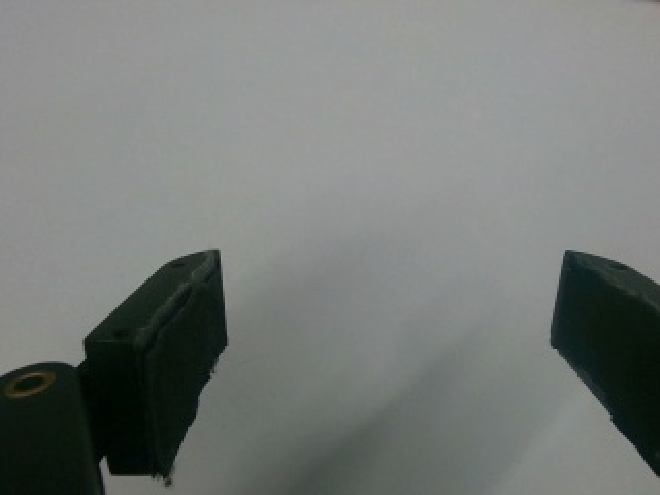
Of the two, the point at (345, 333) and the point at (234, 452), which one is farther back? the point at (345, 333)
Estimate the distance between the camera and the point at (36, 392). approximately 0.062 m
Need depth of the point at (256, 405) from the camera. approximately 0.152 m
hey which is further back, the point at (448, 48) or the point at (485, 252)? the point at (448, 48)
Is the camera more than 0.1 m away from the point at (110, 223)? yes
